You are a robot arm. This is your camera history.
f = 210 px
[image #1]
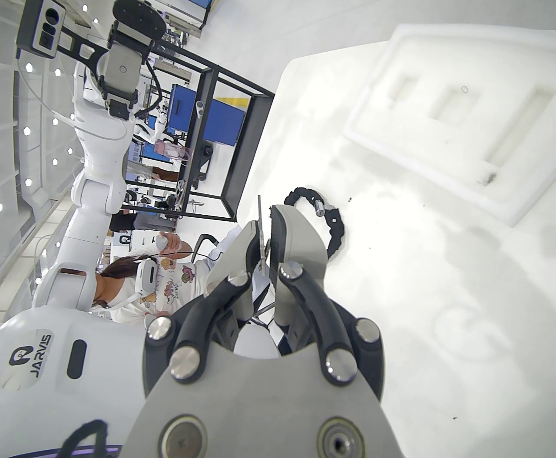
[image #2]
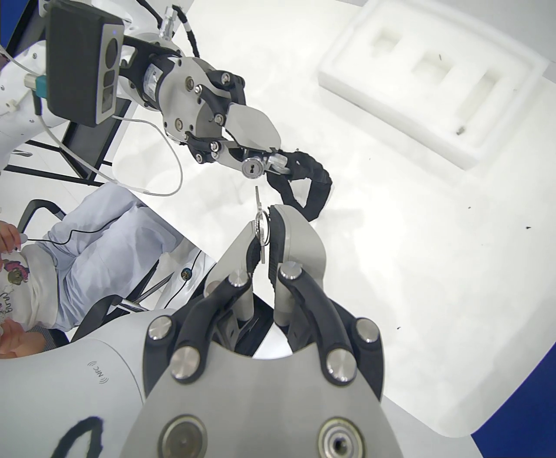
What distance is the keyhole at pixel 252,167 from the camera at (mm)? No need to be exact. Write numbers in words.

one hundred seventy-five millimetres

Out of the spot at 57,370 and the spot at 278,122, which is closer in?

the spot at 57,370

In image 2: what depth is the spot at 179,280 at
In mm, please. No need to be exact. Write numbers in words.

seven hundred eighty-four millimetres

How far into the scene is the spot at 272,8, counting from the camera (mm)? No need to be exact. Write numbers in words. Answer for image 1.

two thousand six millimetres

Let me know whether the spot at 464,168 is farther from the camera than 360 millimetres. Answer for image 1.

no

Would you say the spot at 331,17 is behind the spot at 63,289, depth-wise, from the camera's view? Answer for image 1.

yes

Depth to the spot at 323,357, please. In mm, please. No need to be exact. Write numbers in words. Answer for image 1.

sixty-one millimetres

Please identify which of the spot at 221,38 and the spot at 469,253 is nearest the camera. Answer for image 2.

the spot at 469,253

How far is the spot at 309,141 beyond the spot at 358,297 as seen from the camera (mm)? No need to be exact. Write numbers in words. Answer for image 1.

one hundred sixty millimetres

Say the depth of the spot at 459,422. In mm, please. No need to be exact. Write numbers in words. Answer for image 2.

two hundred ninety-nine millimetres

